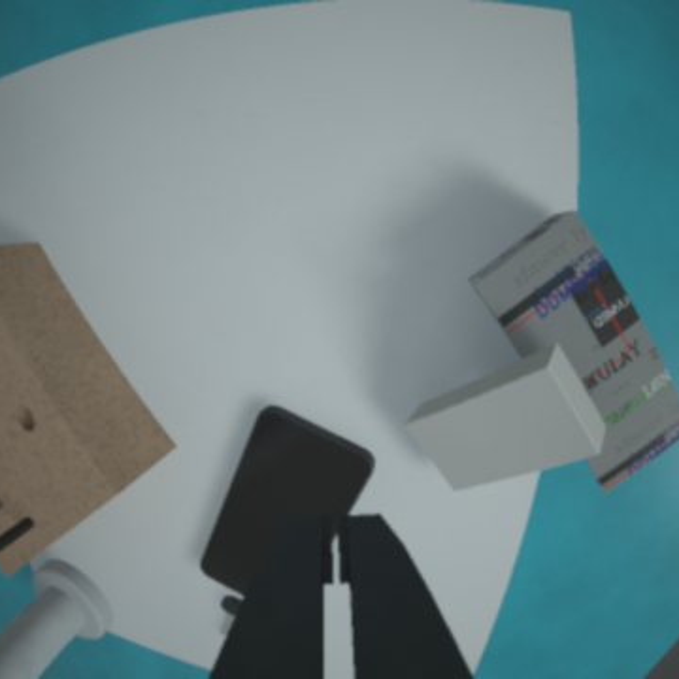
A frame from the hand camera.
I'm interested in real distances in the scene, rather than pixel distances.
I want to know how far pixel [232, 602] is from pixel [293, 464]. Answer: 0.14 meters
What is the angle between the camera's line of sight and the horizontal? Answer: 74°
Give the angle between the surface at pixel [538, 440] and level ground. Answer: 31°
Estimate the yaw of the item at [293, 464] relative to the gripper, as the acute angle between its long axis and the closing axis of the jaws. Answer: 65°
